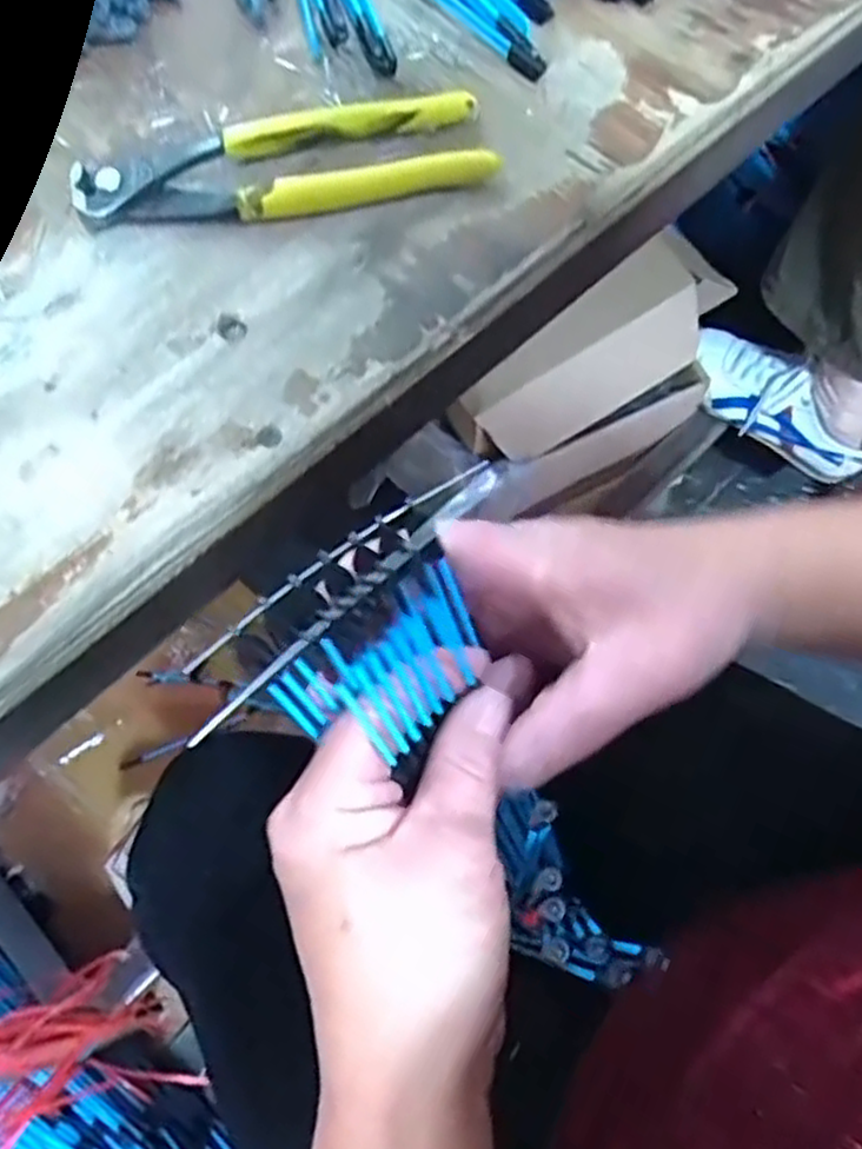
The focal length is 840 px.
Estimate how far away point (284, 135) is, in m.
0.331
